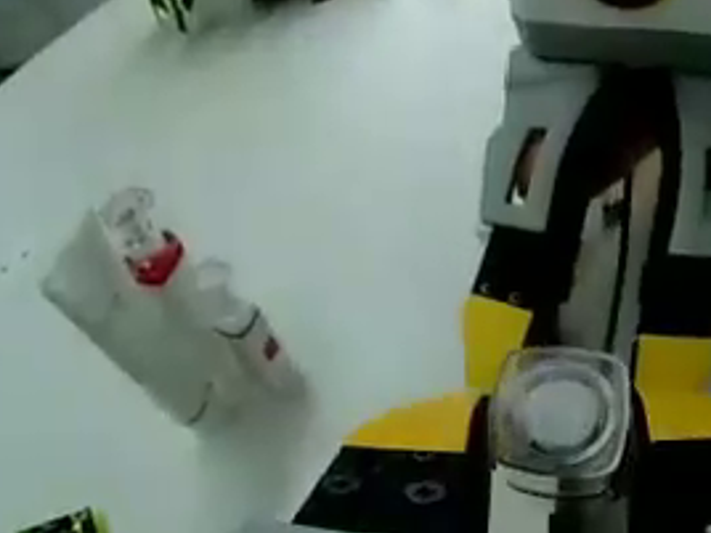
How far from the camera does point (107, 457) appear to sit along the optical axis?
40.8 centimetres

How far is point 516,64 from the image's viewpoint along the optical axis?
172mm

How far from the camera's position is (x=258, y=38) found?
2.901ft

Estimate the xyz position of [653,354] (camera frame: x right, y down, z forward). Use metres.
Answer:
(0.078, 0.027, 0.136)

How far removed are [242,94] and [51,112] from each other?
0.425 metres

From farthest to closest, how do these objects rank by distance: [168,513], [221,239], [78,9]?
[78,9] > [221,239] > [168,513]

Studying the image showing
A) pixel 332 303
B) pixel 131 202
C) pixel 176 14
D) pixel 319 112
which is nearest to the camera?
pixel 131 202

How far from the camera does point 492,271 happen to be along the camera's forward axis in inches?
6.53

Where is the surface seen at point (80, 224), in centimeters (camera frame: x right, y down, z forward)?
(-15.8, -1.4, 29.2)

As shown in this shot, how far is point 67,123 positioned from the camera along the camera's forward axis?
2.744 ft

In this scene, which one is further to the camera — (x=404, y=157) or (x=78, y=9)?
(x=78, y=9)

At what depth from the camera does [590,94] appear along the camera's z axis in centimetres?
15.7

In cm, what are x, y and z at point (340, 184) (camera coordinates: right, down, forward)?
(-1.5, -8.2, 56.5)

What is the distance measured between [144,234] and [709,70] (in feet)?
1.043

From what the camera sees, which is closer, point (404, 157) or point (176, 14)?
point (404, 157)

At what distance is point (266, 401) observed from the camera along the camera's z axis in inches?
16.34

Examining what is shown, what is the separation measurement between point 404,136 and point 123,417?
40.5cm

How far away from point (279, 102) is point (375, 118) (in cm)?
15.0

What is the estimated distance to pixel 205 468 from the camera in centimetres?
38.8

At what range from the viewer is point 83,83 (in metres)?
0.940

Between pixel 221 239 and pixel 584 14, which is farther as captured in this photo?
pixel 221 239

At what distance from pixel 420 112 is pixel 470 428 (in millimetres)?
560

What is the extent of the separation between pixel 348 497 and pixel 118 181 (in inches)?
26.56
